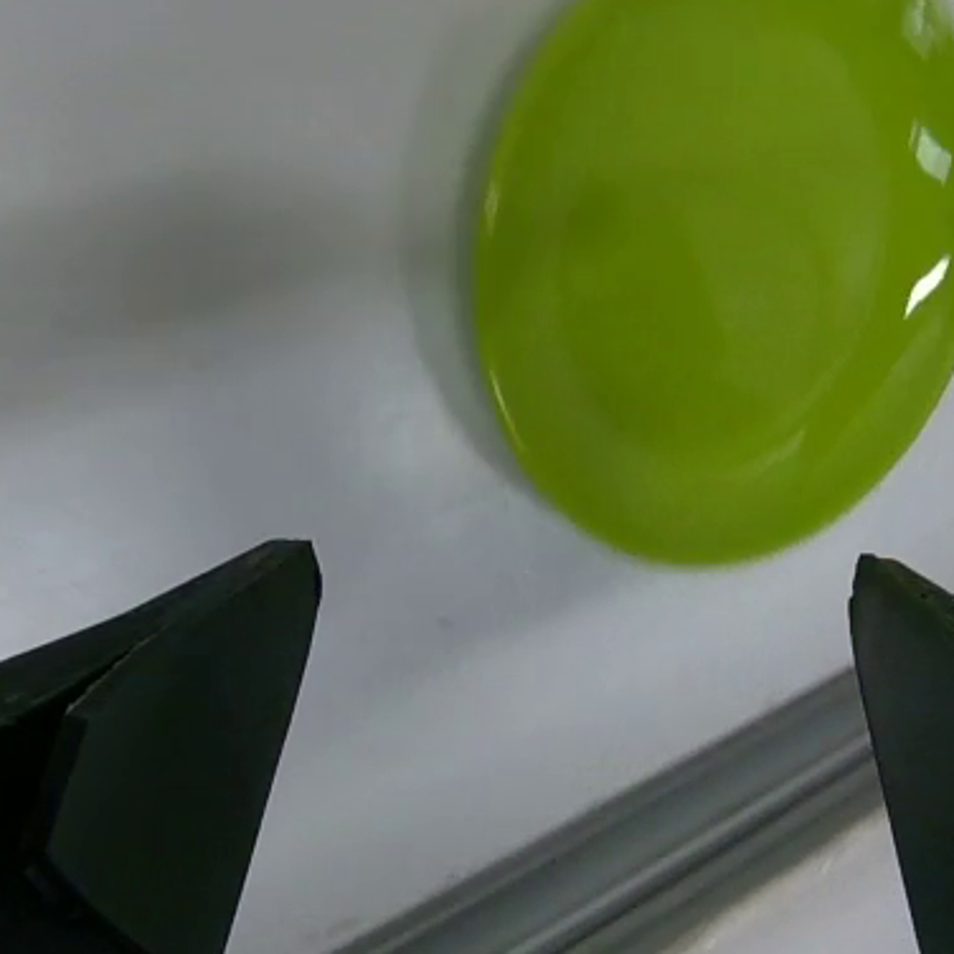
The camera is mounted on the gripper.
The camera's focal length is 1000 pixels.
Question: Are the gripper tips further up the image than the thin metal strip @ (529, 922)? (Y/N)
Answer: Y

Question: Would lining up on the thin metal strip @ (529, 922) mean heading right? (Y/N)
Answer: N

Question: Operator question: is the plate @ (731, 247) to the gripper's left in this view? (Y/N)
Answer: N

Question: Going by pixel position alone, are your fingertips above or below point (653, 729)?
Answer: above

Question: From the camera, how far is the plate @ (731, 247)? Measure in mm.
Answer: 241

